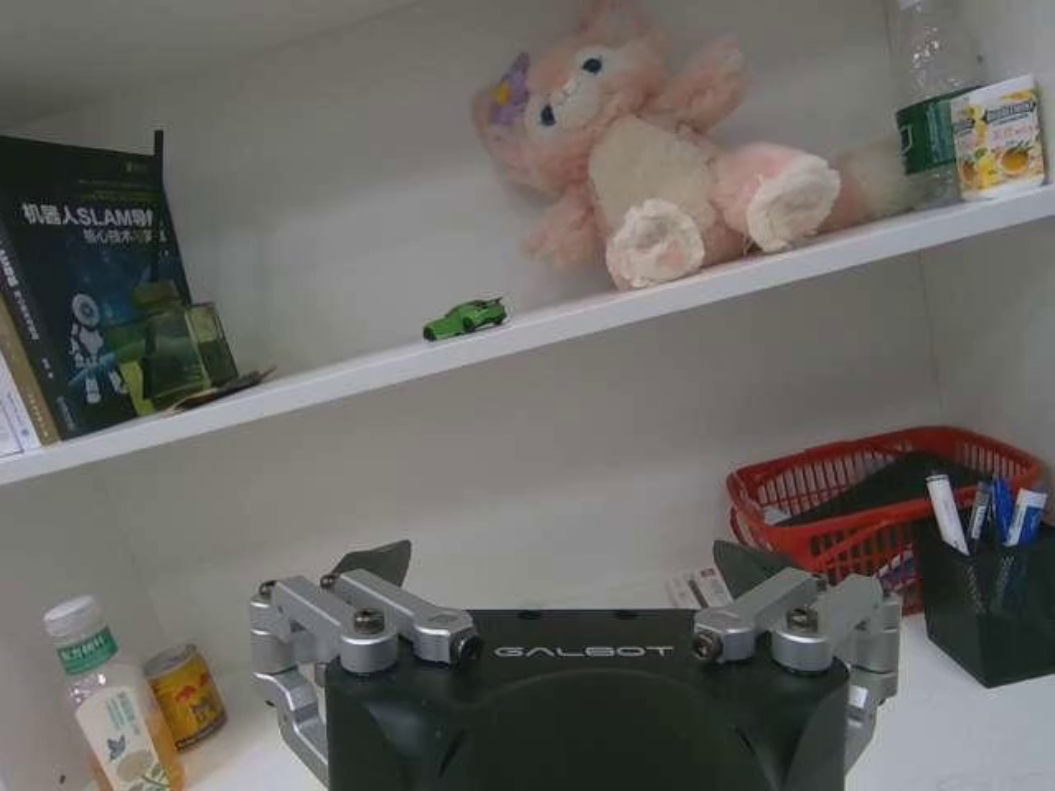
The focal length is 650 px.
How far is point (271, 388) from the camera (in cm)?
53.2
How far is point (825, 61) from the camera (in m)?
0.64
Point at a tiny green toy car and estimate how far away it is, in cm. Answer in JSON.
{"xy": [465, 318], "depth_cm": 52.3}
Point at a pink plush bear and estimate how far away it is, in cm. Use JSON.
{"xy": [651, 139], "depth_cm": 55.8}
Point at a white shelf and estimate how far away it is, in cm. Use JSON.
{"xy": [544, 330], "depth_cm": 46.8}
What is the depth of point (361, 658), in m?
0.13
